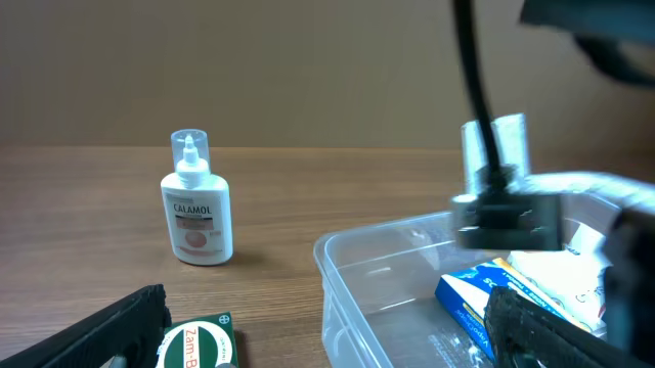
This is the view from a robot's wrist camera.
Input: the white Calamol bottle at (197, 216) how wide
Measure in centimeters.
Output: That'd be about 6 cm.
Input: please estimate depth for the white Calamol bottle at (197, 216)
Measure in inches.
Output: About 12 in.
